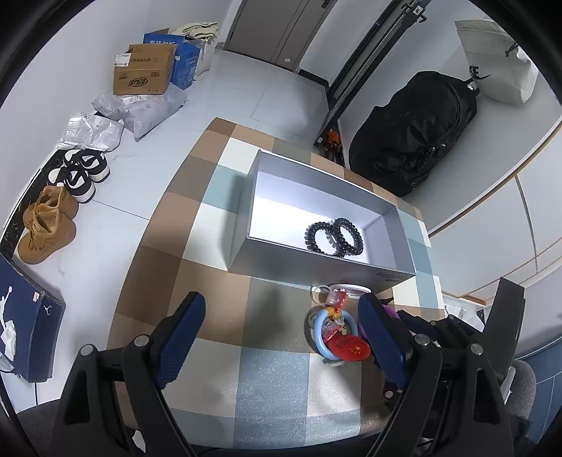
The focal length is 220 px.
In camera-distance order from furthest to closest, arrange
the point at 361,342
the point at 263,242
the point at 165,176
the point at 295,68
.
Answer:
the point at 295,68 > the point at 165,176 > the point at 361,342 > the point at 263,242

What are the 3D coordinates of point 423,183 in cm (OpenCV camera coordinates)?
(41.7, -16.4, 51.9)

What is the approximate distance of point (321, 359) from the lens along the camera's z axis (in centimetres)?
17.7

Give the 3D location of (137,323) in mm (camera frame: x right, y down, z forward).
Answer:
(-110, 65, 131)

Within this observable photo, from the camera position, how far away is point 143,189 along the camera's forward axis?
623 millimetres

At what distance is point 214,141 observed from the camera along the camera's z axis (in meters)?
0.26

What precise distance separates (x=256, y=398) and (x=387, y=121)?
663 millimetres

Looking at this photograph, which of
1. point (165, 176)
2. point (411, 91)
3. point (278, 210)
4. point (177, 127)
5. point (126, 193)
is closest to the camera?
point (278, 210)

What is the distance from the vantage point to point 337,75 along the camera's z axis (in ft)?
5.77

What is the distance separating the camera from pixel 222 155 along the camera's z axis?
0.25 meters

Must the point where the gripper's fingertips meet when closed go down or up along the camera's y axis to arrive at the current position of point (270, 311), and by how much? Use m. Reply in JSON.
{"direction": "down", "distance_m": 0.028}

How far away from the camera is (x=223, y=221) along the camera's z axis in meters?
0.21

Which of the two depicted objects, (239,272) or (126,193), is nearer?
(239,272)

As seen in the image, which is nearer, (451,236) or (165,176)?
(451,236)

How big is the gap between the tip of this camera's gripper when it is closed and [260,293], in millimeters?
61

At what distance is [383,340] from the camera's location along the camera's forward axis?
0.252 ft

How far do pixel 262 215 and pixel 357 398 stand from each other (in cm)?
21.9

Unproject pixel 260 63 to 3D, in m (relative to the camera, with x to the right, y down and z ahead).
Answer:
(-0.203, -1.774, 1.645)

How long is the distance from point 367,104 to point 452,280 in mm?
980

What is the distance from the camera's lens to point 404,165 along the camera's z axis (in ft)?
1.55

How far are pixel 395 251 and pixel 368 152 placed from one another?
0.43 m

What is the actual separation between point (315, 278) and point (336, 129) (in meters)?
1.32

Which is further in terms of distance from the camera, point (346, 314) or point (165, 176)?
point (165, 176)

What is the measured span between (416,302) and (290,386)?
0.732ft

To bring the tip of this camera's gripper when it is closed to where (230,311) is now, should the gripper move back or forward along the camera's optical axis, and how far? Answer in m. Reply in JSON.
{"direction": "forward", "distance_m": 0.038}

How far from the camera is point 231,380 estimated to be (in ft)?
0.46

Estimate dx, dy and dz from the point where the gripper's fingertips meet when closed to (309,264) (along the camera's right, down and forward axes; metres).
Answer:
(0.023, -0.016, 0.037)
